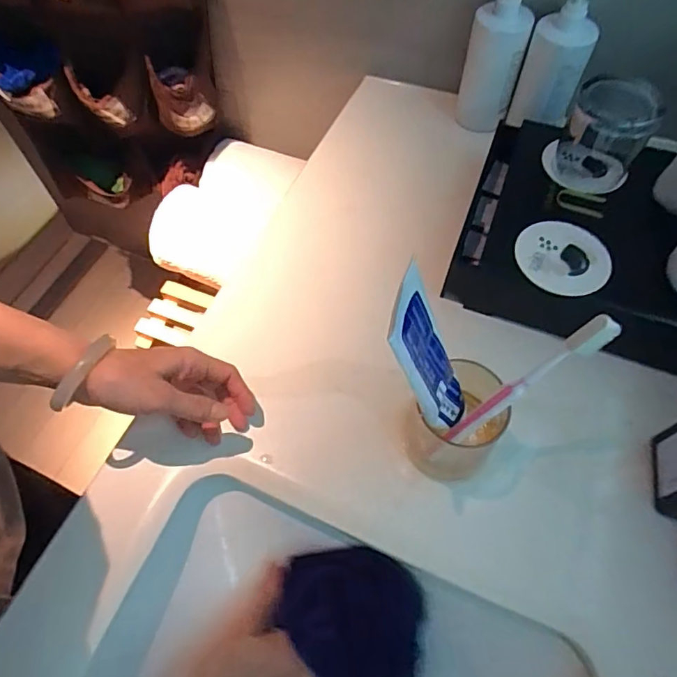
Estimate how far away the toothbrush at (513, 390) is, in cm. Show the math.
Opposite edges: (441, 438), (614, 322)
Physical size across the line of sight ≈ 15.4 cm
Size in the image = √((614 - 441)² + (438 - 322)²) = 208 px
Focal length ≈ 500 px
Distance from the camera = focal length · physical size / size in the image = 500 · 15.4 / 208 = 37.0 cm
